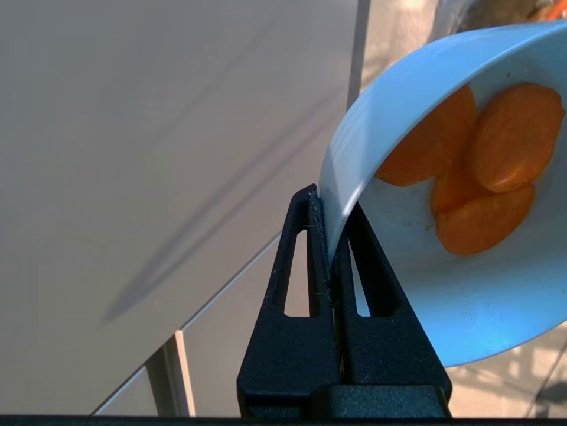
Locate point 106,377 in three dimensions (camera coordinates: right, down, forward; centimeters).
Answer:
(-10.7, 9.9, 23.1)

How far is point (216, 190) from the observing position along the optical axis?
11.22 inches

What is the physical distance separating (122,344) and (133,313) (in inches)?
0.79

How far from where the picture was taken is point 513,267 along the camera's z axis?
0.516 ft

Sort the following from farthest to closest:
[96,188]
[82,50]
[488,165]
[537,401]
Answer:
[537,401] > [96,188] > [82,50] > [488,165]

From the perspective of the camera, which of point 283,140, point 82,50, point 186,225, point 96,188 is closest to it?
point 82,50

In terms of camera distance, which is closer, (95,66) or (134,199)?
(95,66)

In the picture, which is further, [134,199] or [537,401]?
[537,401]

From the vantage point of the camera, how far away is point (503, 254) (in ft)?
0.531

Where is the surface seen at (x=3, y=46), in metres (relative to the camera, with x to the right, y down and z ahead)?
(-0.098, -0.059, 0.136)

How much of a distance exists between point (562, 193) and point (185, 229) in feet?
0.699

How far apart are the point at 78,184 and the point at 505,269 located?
19.5 cm

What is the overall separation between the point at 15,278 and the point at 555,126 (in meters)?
0.222

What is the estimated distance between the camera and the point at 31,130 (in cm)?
15.3

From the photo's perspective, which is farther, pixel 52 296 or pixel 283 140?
pixel 283 140

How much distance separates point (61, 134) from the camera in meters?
0.165

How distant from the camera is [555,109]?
0.423ft

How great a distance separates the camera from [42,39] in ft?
0.480

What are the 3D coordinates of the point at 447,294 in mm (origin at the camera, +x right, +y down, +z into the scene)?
(71, 35, 162)

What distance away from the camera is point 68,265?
0.187m

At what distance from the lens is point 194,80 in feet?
0.755

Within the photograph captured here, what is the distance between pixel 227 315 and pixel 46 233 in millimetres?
202

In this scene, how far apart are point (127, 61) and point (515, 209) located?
0.606 ft
